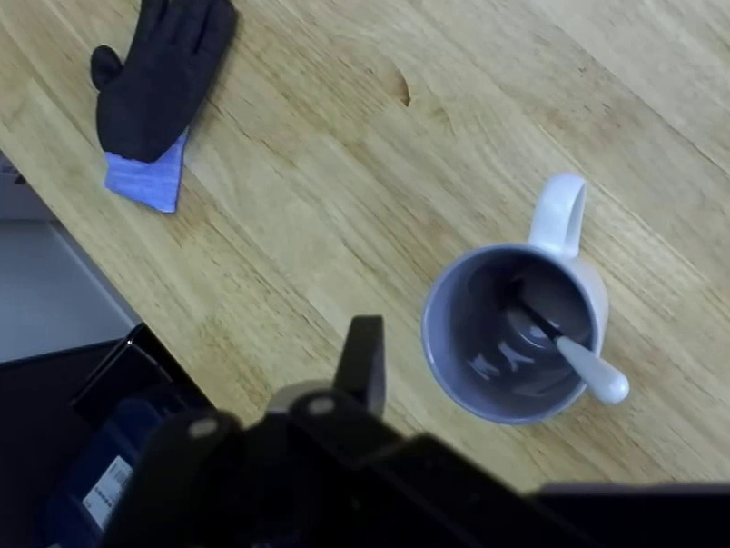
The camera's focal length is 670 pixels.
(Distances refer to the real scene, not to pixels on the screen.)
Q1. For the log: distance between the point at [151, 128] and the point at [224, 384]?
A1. 20.2 cm.

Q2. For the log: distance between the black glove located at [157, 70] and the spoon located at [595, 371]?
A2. 40.2 cm.

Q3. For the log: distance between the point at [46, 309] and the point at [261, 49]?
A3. 99.3 cm.

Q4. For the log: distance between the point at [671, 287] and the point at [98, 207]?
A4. 44.9 cm.

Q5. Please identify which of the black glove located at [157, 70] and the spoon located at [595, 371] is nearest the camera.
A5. The spoon.

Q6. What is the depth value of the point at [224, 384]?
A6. 53.3 cm.

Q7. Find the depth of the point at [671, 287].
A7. 38.3 cm.

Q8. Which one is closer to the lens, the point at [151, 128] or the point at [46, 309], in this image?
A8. The point at [151, 128].

